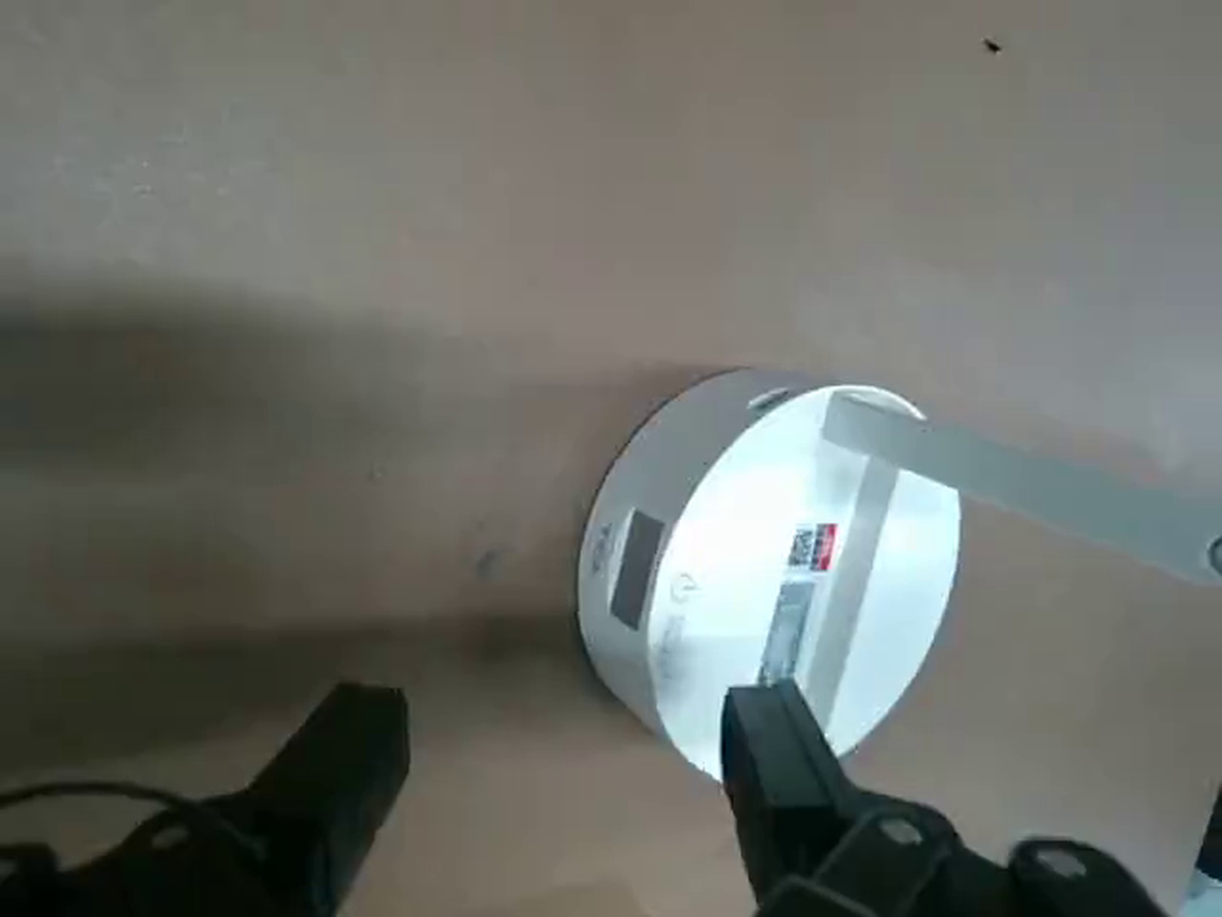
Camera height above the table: 17.2 cm.
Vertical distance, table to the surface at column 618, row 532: 1.5 cm.
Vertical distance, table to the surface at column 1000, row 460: 8.6 cm.
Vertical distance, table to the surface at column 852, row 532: 2.8 cm.
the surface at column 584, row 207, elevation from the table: 0.0 cm.
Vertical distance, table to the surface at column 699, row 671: 3.6 cm.
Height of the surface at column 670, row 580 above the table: 3.6 cm.
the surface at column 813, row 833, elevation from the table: 11.2 cm.
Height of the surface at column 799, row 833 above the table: 11.1 cm.
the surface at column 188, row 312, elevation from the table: 0.0 cm.
